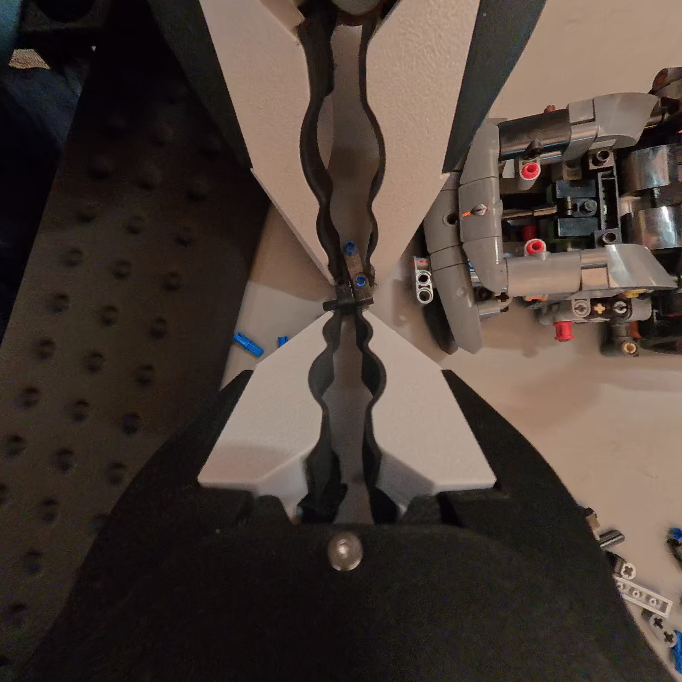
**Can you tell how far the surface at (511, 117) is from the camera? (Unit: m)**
Roughly 0.160 metres

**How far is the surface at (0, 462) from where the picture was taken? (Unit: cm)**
Roughly 13.5 centimetres

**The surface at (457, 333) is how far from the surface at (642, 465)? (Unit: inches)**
Roughly 4.7 inches

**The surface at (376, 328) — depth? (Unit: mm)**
Roughly 115 millimetres

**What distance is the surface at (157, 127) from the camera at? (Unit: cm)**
Roughly 14.5 centimetres

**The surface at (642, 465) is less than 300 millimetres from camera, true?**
Yes

